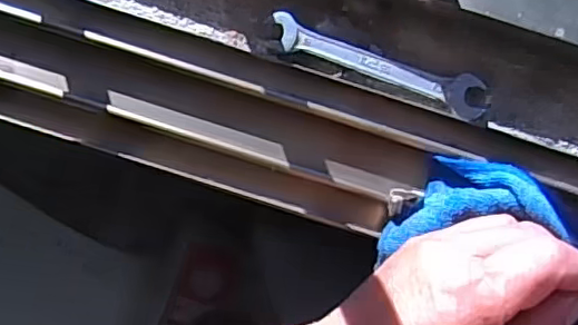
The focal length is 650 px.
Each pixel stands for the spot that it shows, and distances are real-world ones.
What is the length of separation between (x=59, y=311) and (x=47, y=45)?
1.061 metres

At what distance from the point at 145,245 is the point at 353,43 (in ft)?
3.275

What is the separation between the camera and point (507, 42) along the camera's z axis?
1.218ft

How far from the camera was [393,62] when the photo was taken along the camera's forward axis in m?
0.368

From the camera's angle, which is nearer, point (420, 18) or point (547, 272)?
point (547, 272)

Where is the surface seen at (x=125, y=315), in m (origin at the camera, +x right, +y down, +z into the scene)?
(-0.309, 0.289, 1.286)

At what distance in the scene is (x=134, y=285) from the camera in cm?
129.2

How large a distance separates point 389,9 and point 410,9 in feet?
0.043

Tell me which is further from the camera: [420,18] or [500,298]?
[420,18]

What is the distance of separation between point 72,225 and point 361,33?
3.562ft

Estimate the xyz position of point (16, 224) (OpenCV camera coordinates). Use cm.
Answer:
(-53.2, 11.8, 132.8)

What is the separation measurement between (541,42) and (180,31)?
212 millimetres

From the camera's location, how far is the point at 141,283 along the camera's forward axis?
1.285 meters

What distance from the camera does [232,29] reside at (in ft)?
1.230

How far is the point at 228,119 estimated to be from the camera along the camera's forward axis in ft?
1.195

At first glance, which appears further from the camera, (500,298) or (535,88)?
(535,88)

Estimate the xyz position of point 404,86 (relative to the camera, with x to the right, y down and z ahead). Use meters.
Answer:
(0.067, -0.044, 0.367)

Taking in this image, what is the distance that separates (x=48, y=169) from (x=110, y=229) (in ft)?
0.571

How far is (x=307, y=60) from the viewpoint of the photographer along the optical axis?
1.204ft

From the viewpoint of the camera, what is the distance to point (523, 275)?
0.773 ft

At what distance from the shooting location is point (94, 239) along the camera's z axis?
4.339 feet
